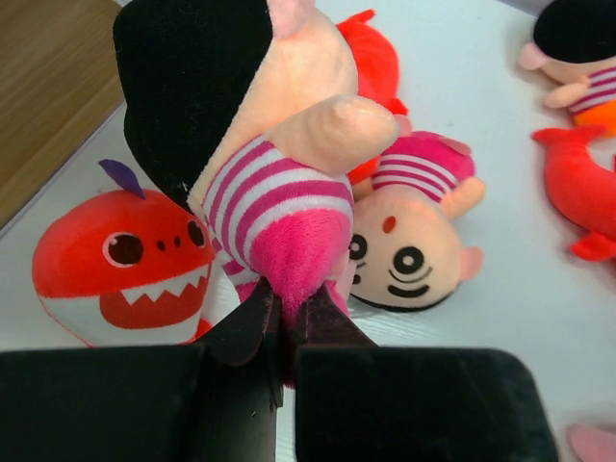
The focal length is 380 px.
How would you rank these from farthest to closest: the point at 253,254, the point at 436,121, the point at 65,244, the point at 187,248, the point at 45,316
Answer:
the point at 436,121 → the point at 45,316 → the point at 187,248 → the point at 65,244 → the point at 253,254

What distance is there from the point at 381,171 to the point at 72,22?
0.33 metres

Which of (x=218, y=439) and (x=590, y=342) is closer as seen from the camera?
(x=218, y=439)

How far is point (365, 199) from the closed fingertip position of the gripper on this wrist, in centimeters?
18.5

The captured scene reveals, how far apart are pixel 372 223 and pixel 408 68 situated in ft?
0.75

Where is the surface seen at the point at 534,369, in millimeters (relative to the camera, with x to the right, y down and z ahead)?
(227, 134, 377)

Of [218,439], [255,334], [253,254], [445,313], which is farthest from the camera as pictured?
[445,313]

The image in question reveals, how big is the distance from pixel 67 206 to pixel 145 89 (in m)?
0.26

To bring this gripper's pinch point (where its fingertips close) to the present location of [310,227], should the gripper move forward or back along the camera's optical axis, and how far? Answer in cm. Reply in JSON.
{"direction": "back", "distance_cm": 3.4}

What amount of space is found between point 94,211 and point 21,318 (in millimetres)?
143

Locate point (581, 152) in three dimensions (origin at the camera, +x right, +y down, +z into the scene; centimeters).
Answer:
(28.9, -9.0, 39.8)

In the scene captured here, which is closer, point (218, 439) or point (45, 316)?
point (218, 439)

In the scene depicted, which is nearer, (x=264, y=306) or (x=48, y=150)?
(x=264, y=306)

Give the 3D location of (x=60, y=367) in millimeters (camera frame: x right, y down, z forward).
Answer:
(-22, 12, 33)

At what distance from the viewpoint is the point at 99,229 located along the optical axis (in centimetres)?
24.0

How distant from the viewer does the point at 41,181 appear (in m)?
0.33

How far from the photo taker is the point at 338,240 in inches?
4.77

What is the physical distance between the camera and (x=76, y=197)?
0.34 metres

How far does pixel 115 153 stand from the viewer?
13.75 inches

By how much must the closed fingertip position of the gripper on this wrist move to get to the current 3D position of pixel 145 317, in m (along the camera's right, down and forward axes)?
(-0.104, 0.038, 0.101)

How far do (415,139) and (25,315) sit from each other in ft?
1.21

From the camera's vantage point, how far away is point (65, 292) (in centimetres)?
22.9

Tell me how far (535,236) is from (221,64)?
39.8 cm

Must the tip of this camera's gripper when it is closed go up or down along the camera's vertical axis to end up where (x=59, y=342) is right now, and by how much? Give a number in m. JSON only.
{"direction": "down", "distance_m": 0.072}

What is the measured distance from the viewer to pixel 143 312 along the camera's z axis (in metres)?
0.25

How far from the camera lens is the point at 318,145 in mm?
112

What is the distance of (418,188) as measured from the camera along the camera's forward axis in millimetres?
319
